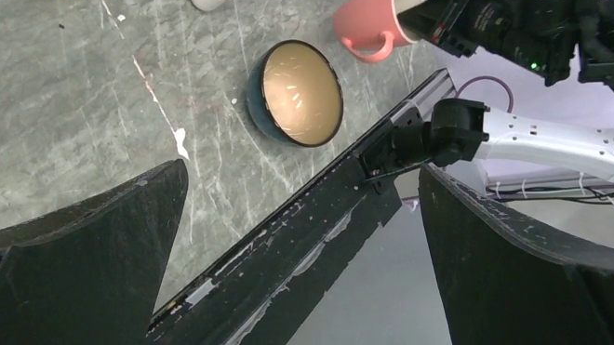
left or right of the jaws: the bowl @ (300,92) left
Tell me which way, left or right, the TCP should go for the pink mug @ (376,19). right
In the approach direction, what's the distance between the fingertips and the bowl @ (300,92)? 28 cm
